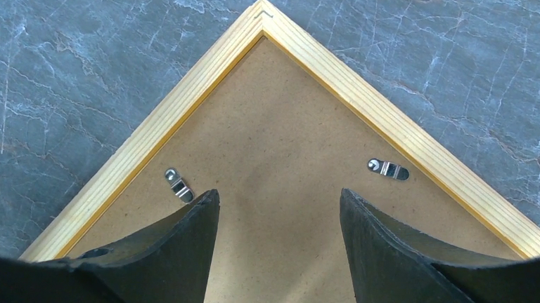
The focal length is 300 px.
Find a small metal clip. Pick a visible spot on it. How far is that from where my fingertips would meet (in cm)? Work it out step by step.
Where the fingertips would meet: pixel (278, 196), depth ≈ 14.9 cm
Small metal clip: pixel (387, 168), depth ≈ 16.7 cm
Ahead = object depth - fingertip depth = 16.7 - 14.9 = 1.8 cm
Right of the fingertips ≈ 5.9 cm
Down from the fingertips ≈ -1.3 cm
Distance = sqrt(ahead^2 + right^2 + down^2) = sqrt(1.8^2 + 5.9^2 + (-1.3)^2) = 6.3 cm
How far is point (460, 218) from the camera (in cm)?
16.6
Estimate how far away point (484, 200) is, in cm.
15.7
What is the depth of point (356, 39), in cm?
18.2
